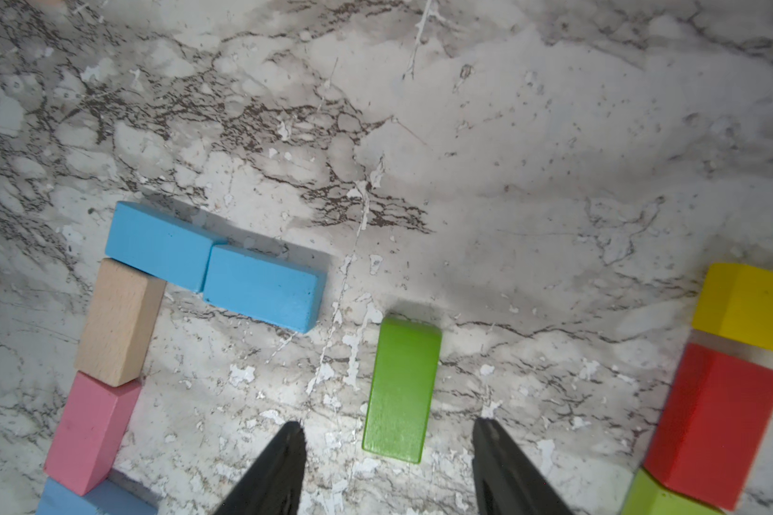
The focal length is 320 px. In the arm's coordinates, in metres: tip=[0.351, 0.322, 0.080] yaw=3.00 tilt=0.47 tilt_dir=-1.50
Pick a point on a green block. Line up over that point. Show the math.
Green block: pixel (409, 342)
Where the gripper would land: (396, 375)
Gap right in the image ~ 0.006 m
Gap up in the image ~ 0.015 m
Image right, in the arm's axes = (cos(yaw), sin(yaw)) = (cos(3.00), sin(3.00)) = (-0.990, 0.141)
Image up, in the arm's axes = (-sin(yaw), cos(yaw)) = (-0.141, -0.990)
Move = gap right * image right + gap up * image up = 0.006 * (-0.990, 0.141) + 0.015 * (-0.141, -0.990) = (-0.008, -0.014) m
New position = tip + move = (0.351, 0.322) + (-0.008, -0.014) = (0.343, 0.308) m
Distance to move = sqrt((-0.008)**2 + (-0.014)**2) = 0.016 m
Lined up to begin with (within 0.02 m)? 0.016 < 0.02, so yes
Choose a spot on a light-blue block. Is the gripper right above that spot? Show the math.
Light-blue block: pixel (271, 289)
Where the gripper would land: (396, 375)
Gap right in the image ~ -0.063 m
Gap up in the image ~ 0.037 m
Image right, in the arm's axes = (cos(yaw), sin(yaw)) = (cos(3.00), sin(3.00)) = (-0.990, 0.141)
Image up, in the arm's axes = (-sin(yaw), cos(yaw)) = (-0.141, -0.990)
Move = gap right * image right + gap up * image up = -0.063 * (-0.990, 0.141) + 0.037 * (-0.141, -0.990) = (0.057, -0.046) m
New position = tip + move = (0.351, 0.322) + (0.057, -0.046) = (0.408, 0.276) m
Distance to move = sqrt(0.057**2 + (-0.046)**2) = 0.073 m
Lined up (within 0.02 m)? 0.073 >= 0.02, so no
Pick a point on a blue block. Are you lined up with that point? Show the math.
Blue block: pixel (164, 246)
Where the gripper would land: (396, 375)
Gap right in the image ~ -0.122 m
Gap up in the image ~ 0.056 m
Image right, in the arm's axes = (cos(yaw), sin(yaw)) = (cos(3.00), sin(3.00)) = (-0.990, 0.141)
Image up, in the arm's axes = (-sin(yaw), cos(yaw)) = (-0.141, -0.990)
Move = gap right * image right + gap up * image up = -0.122 * (-0.990, 0.141) + 0.056 * (-0.141, -0.990) = (0.113, -0.073) m
New position = tip + move = (0.351, 0.322) + (0.113, -0.073) = (0.464, 0.249) m
Distance to move = sqrt(0.113**2 + (-0.073)**2) = 0.135 m
Lined up (within 0.02 m)? 0.135 >= 0.02, so no
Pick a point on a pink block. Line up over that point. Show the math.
Pink block: pixel (99, 405)
Where the gripper would land: (396, 375)
Gap right in the image ~ -0.163 m
Gap up in the image ~ -0.025 m
Image right, in the arm's axes = (cos(yaw), sin(yaw)) = (cos(3.00), sin(3.00)) = (-0.990, 0.141)
Image up, in the arm's axes = (-sin(yaw), cos(yaw)) = (-0.141, -0.990)
Move = gap right * image right + gap up * image up = -0.163 * (-0.990, 0.141) + (-0.025) * (-0.141, -0.990) = (0.165, 0.002) m
New position = tip + move = (0.351, 0.322) + (0.165, 0.002) = (0.516, 0.324) m
Distance to move = sqrt(0.165**2 + 0.002**2) = 0.165 m
Lined up to begin with (within 0.02 m)? 0.165 >= 0.02, so no
